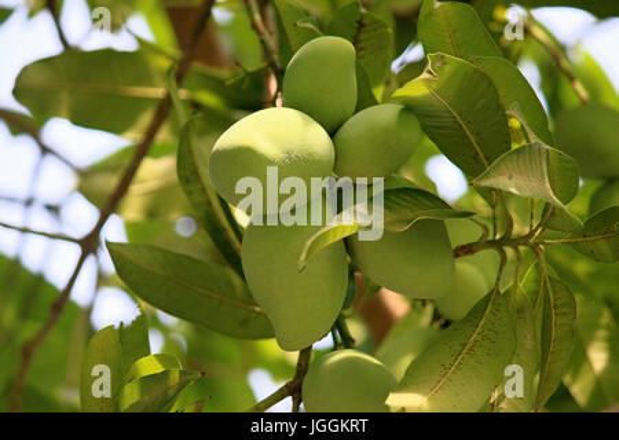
the sunlit leaf at [458, 112] distance from lens (centimetres) ... 94.5
depth to the green leaf at [392, 217] (centimetres) ... 88.6
viewer distance to the green mango at [290, 286] (centimetres) ... 88.9
point-to-point distance the spot at pixel [343, 129]–the sunlit leaf at [458, 112] (centimetres) ... 8.5
